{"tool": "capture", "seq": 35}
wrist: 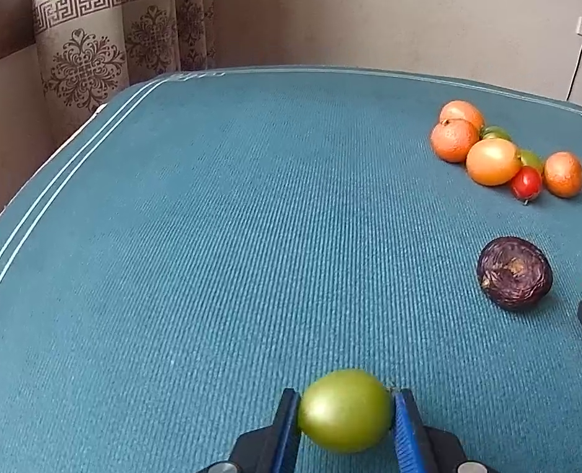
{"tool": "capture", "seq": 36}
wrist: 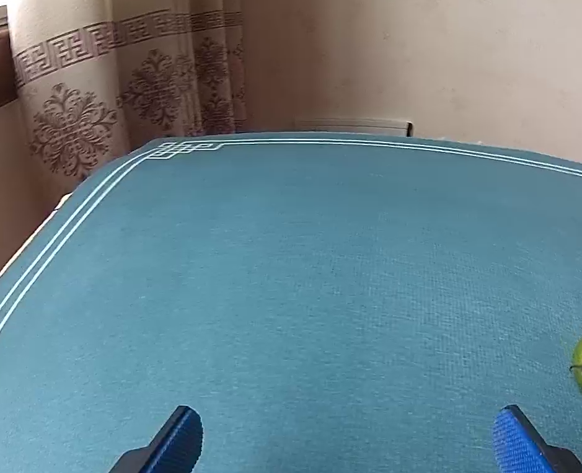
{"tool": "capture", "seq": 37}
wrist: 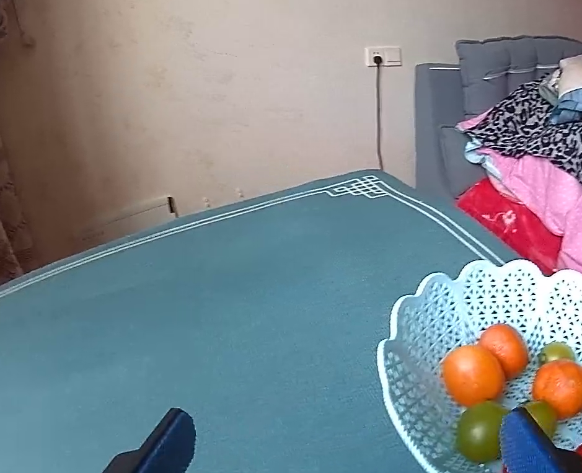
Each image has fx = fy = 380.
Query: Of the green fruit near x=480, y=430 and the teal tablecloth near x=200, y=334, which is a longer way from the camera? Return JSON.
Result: {"result": "teal tablecloth"}
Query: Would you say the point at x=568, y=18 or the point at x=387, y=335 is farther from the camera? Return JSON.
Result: {"result": "point at x=568, y=18"}
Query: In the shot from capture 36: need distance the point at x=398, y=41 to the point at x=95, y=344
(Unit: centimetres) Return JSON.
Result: {"result_cm": 130.3}
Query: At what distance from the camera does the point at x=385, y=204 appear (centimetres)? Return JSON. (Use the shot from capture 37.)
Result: {"result_cm": 49.0}
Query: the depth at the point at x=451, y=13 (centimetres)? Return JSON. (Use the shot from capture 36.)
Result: {"result_cm": 106.5}
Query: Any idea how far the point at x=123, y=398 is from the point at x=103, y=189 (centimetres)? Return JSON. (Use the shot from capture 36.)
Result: {"result_cm": 23.4}
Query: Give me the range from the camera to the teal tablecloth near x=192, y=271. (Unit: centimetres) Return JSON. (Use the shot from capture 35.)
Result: {"result_cm": 19.8}
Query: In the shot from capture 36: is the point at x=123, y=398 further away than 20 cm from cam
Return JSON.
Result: {"result": false}
